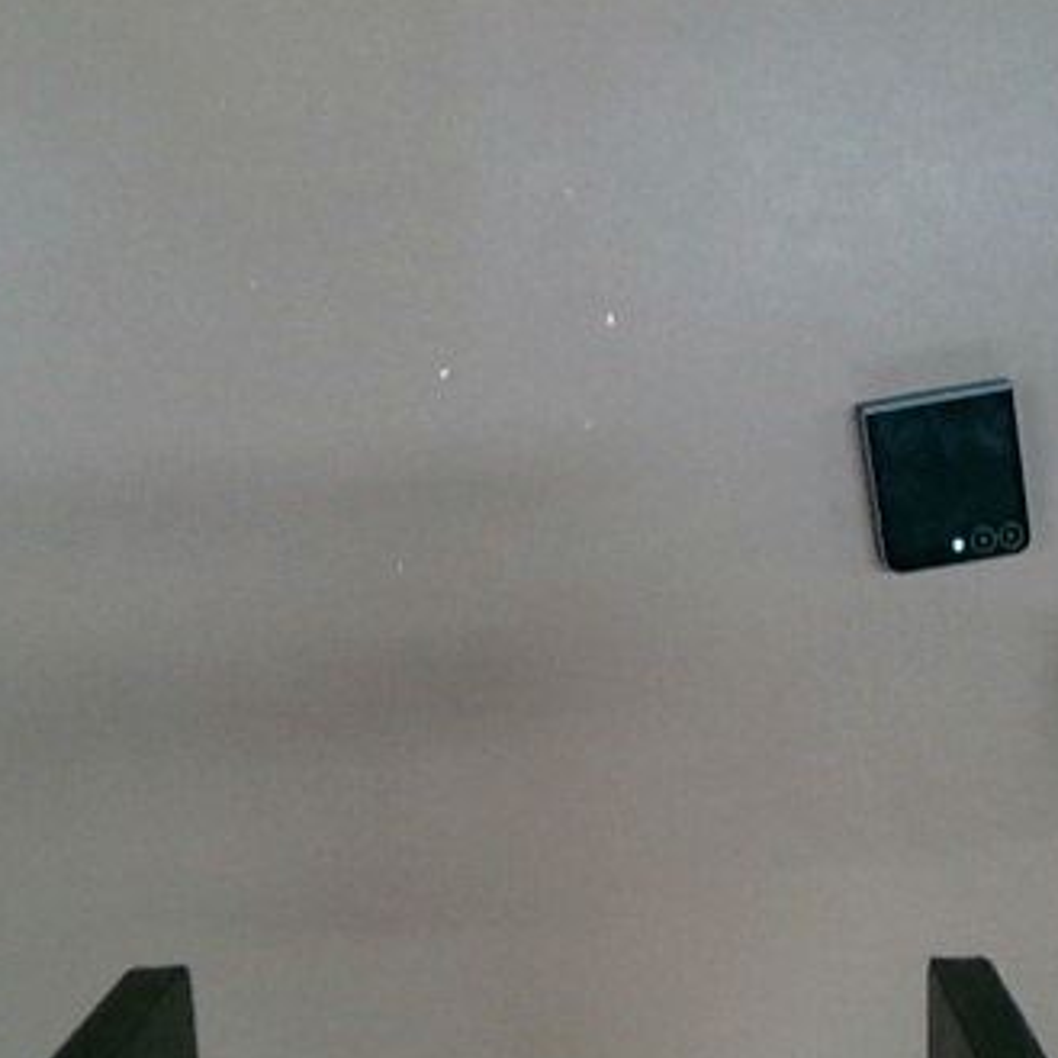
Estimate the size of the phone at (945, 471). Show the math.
Actual span ≈ 8.2 cm
Edges: (934, 392), (958, 560)
Span in the image = √((958 − 934)² + (560 − 392)²) = 170 px
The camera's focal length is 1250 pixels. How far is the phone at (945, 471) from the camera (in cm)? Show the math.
Depth = focal length × actual span / span in the image = 1250 × 8.2 / 170 = 60.3 cm
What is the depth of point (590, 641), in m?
0.617
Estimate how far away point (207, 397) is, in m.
0.598
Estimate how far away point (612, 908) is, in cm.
64.2
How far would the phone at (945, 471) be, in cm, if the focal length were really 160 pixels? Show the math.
Depth = focal length × actual span / span in the image = 160 × 8.2 / 170 = 7.7 cm
